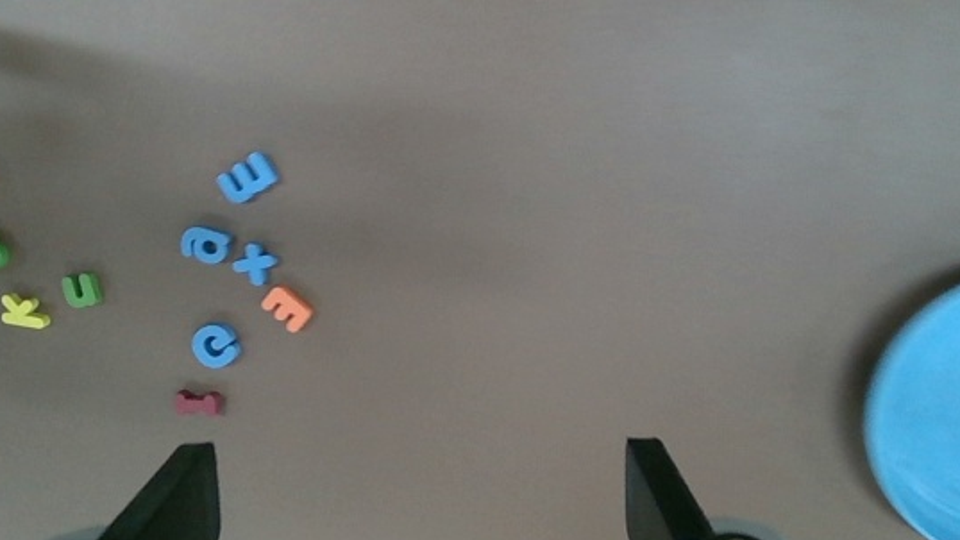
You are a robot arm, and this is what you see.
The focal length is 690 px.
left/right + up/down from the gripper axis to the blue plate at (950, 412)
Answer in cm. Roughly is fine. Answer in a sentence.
Aligning the claw with the blue plate at (950, 412) in the gripper's frame takes 32 cm right and 11 cm down.
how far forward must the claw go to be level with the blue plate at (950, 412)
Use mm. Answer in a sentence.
For the fingertips to be even with the blue plate at (950, 412), the arm must advance 263 mm.
